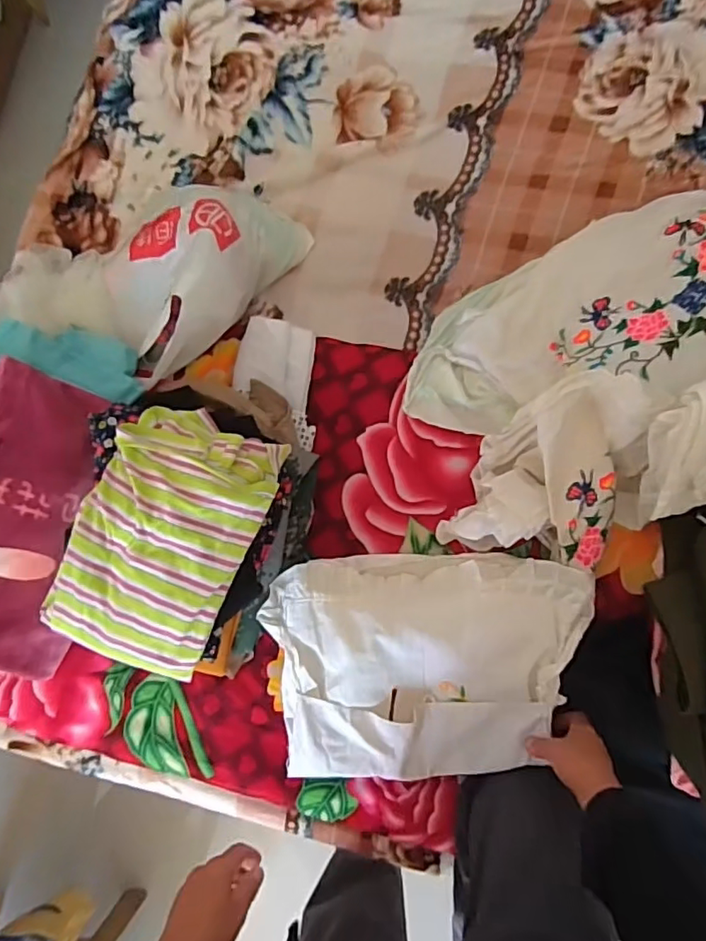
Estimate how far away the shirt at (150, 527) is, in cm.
57.6
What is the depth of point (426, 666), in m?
0.643
